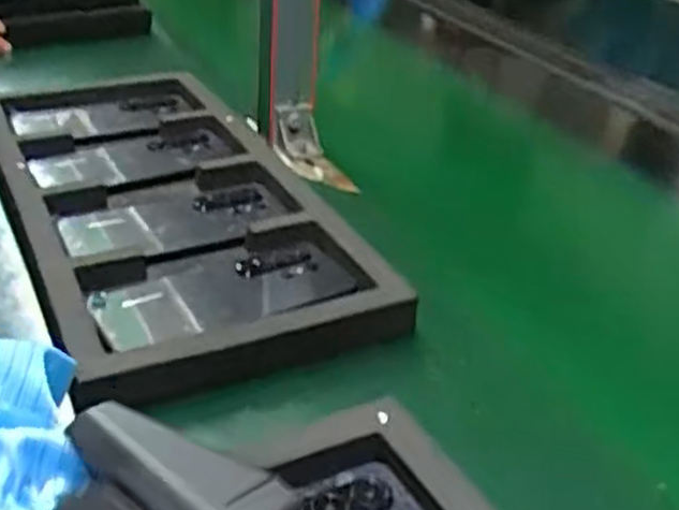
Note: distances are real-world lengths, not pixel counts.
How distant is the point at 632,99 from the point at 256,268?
0.621m

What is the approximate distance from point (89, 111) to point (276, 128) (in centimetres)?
18.2

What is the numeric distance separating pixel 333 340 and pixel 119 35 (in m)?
0.698

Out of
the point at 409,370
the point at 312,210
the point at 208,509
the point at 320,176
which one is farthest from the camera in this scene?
the point at 320,176

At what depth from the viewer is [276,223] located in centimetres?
64.3

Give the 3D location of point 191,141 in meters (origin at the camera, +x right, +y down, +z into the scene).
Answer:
(-0.133, -0.102, 0.764)

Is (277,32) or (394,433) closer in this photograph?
(394,433)

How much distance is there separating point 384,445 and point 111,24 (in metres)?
0.866

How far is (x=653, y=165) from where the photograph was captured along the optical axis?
104.3 cm

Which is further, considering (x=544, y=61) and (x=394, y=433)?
(x=544, y=61)

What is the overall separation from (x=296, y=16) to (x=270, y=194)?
0.713 ft

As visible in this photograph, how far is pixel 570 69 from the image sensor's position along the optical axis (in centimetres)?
106.6

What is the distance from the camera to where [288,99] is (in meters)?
0.804

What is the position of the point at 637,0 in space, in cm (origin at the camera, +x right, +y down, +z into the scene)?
(61.3, -52.3, 176.8)

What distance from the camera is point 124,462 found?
22.0cm

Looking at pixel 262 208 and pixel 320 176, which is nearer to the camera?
pixel 262 208

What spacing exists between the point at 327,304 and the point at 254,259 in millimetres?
82

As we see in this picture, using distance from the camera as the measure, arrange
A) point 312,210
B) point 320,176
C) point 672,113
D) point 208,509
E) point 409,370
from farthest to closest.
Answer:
point 672,113, point 320,176, point 312,210, point 409,370, point 208,509

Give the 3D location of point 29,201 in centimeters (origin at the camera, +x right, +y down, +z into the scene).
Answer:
(-23.1, -4.0, 63.0)

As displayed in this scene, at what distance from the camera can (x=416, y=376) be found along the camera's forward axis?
21.60 inches

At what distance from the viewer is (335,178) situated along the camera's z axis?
757 millimetres

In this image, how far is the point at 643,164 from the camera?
1.053 metres

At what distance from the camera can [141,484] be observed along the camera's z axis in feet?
0.695
